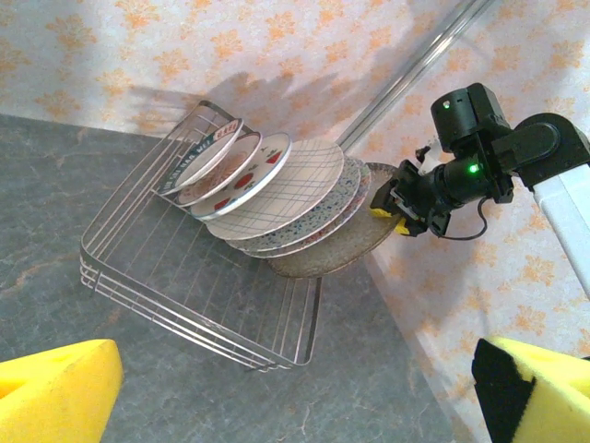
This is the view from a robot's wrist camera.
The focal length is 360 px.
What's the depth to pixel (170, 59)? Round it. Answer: 58 cm
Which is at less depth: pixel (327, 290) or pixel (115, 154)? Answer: pixel (115, 154)
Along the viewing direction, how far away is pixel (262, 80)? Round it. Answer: 69 cm
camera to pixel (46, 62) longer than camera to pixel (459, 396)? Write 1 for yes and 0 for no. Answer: 0
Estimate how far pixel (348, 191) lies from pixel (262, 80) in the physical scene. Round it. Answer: 30 cm
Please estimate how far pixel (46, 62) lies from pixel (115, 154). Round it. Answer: 16 cm
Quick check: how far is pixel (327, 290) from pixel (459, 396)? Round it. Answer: 37 cm
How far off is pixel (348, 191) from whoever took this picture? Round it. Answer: 54 cm
